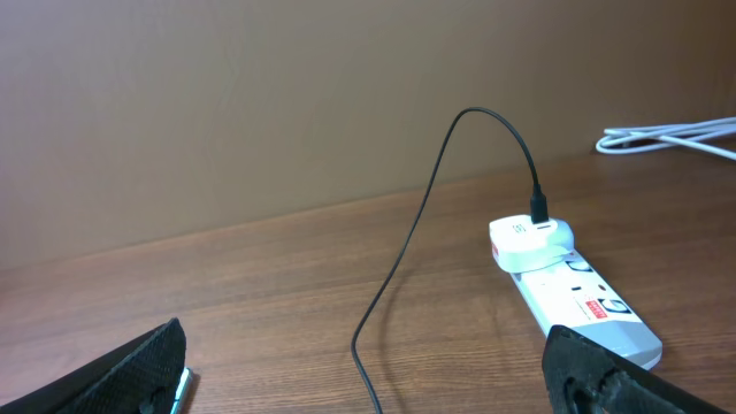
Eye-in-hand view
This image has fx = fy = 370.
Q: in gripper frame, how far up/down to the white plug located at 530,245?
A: down by 9.8 centimeters
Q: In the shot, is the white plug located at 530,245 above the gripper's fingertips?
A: yes
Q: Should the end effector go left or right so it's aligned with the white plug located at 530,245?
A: right
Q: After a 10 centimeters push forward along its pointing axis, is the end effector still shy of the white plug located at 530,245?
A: yes
